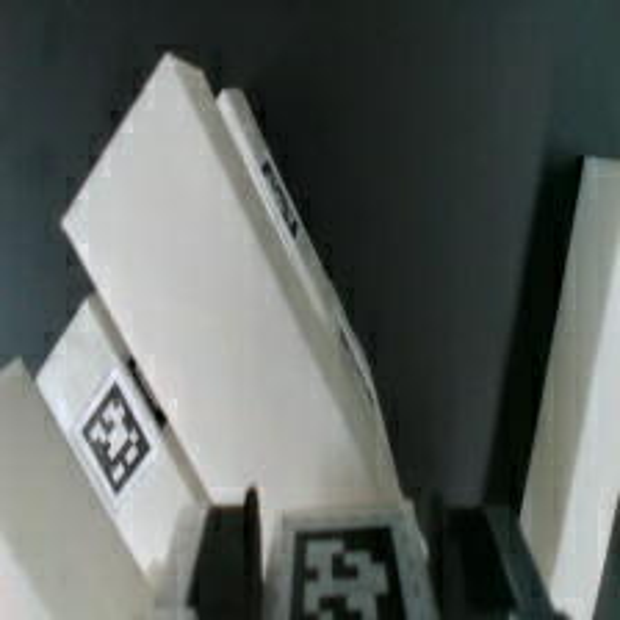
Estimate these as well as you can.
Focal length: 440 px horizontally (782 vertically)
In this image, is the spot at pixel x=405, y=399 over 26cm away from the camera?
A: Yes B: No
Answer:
B
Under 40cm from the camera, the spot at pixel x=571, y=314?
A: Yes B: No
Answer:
A
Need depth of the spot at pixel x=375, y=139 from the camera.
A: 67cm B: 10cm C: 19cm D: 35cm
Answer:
C
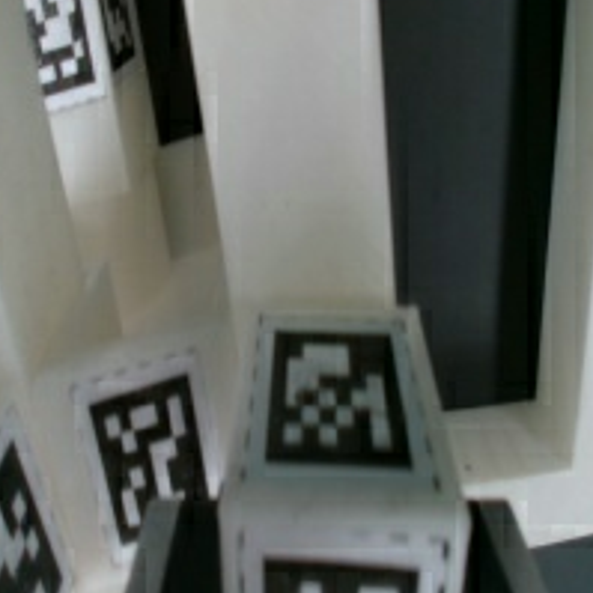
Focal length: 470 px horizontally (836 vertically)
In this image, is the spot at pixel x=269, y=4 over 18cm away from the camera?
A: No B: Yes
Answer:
A
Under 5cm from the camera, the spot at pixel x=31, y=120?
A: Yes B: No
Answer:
B
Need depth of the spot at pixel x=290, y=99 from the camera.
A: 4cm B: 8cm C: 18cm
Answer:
B
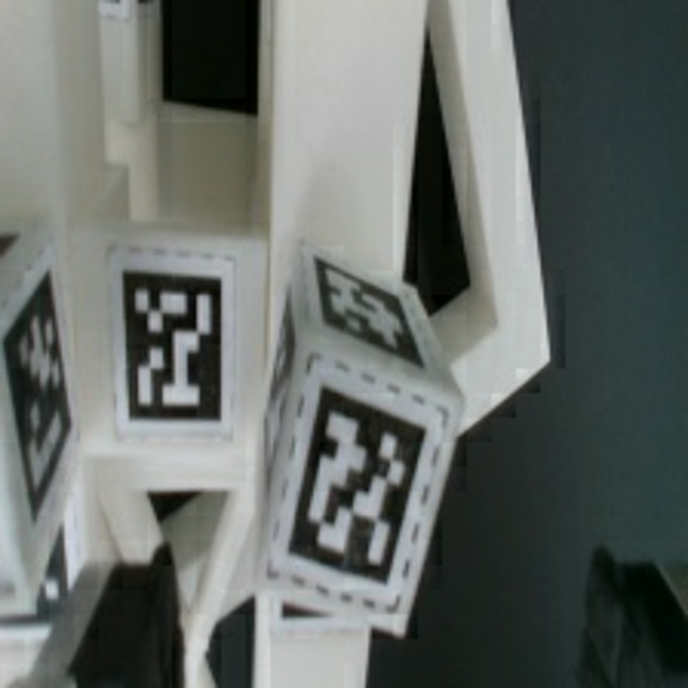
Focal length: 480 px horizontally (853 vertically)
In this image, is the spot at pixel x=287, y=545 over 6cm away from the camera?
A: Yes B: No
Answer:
A
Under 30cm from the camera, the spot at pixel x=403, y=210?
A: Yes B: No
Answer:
A
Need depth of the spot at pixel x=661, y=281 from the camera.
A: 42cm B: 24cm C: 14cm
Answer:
B
